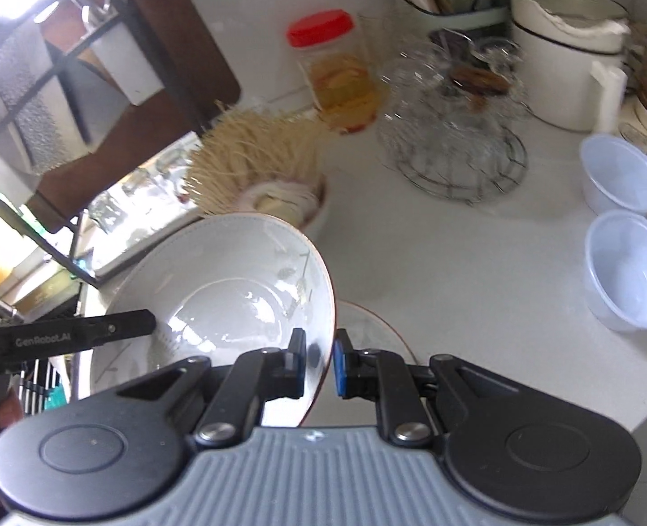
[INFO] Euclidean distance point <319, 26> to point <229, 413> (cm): 43.0
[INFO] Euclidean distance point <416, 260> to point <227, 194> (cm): 19.8
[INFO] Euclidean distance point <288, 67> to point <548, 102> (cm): 38.8
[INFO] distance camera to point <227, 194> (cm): 31.5
